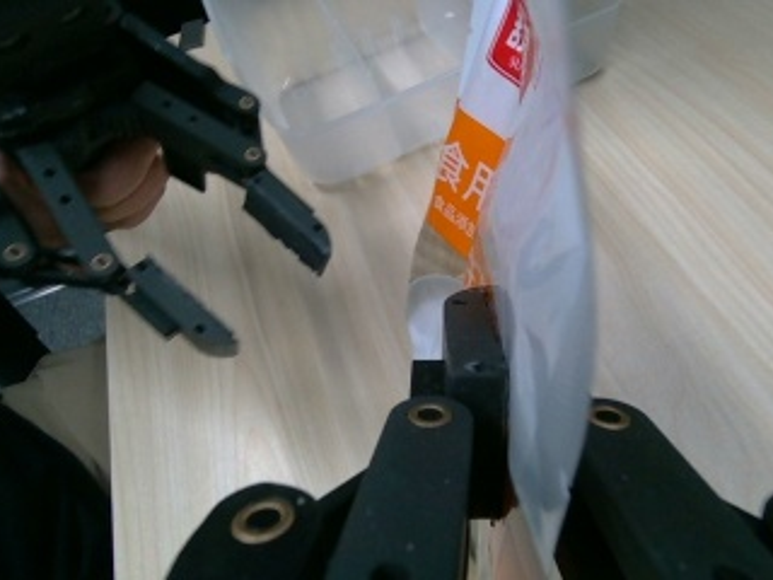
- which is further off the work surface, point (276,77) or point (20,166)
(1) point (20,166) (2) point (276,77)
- (1)
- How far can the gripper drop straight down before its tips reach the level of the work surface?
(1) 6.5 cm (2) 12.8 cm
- (2)
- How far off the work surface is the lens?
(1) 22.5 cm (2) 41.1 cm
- (1)
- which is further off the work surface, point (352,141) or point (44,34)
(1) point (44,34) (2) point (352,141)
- (1)
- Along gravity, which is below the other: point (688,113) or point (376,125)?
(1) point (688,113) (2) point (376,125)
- (1)
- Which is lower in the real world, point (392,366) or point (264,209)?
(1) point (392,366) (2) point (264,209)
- (1)
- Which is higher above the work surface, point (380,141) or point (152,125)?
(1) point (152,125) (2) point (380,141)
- (1)
